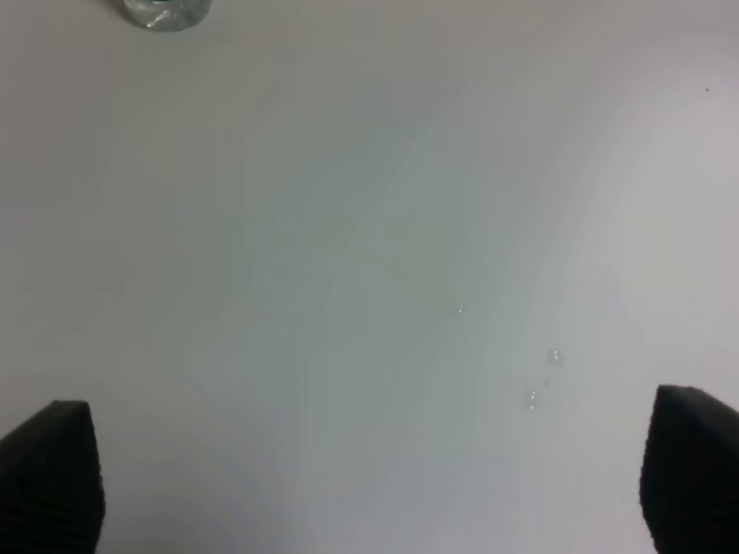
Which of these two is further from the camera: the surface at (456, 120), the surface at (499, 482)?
The surface at (456, 120) is farther.
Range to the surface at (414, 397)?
35.0 centimetres, roughly.
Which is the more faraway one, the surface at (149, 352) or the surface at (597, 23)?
It's the surface at (597, 23).
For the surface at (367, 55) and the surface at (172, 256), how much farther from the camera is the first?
9.3 centimetres behind.
